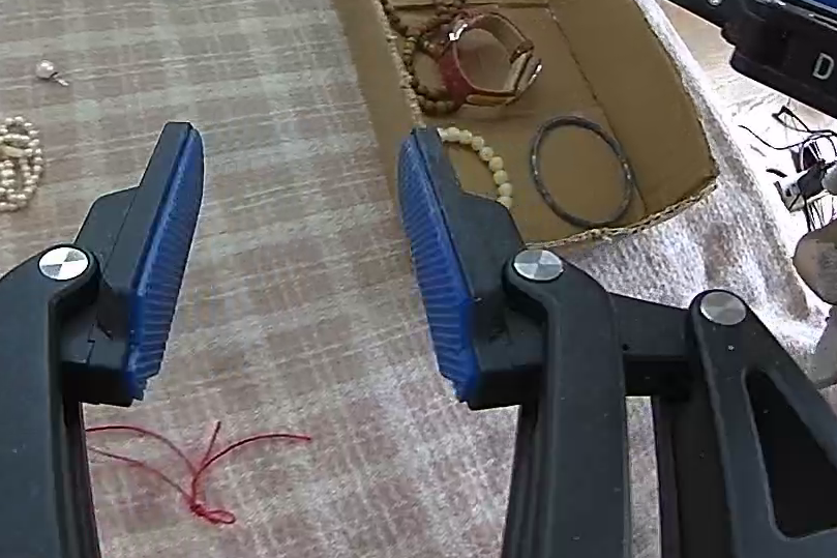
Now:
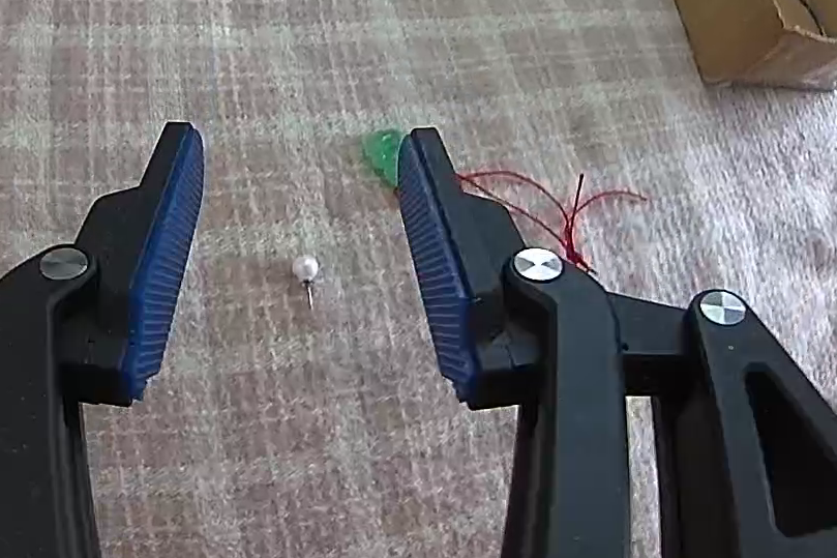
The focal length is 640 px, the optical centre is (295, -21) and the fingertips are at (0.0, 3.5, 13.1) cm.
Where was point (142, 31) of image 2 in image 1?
out of view
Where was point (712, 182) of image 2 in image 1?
[420, 401]
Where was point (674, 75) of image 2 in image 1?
[373, 283]
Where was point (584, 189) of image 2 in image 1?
[222, 438]
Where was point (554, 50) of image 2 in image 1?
[198, 285]
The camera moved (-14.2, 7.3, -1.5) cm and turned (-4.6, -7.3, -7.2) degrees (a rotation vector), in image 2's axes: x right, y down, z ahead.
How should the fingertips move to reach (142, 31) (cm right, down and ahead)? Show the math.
In image 1: out of view, so can't triangulate
Depth ≈ 23.6 cm
Right of the camera ≈ -5.8 cm
Down from the camera ≈ 2.0 cm
From the fingertips = (right, down, depth) − fingertips = (-5.8, 2.0, 23.6) − (0.0, 3.5, 13.1) = (-5.8, -1.5, 10.5) cm
If I closed now, would that point be between the fingertips? no
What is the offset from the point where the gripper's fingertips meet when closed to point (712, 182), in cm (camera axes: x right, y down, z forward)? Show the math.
In image 1: (420, 401)
Lens distortion: too large to triangulate
Depth ≈ 25.3 cm
Right of the camera ≈ 20.4 cm
Down from the camera ≈ 10.0 cm
From the fingertips = (right, down, depth) − fingertips = (20.4, 10.0, 25.3) − (0.0, 3.5, 13.1) = (20.4, 6.5, 12.2) cm
If I closed now, would that point be between the fingertips? no
